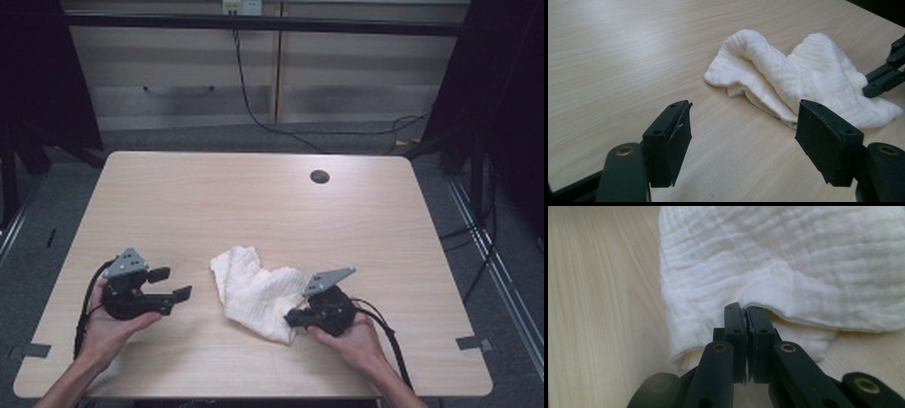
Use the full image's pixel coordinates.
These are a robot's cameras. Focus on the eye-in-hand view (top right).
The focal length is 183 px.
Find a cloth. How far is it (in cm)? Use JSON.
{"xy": [800, 71], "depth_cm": 19.6}
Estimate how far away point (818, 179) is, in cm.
15.7
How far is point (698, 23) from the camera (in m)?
0.28
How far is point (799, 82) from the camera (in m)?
0.19
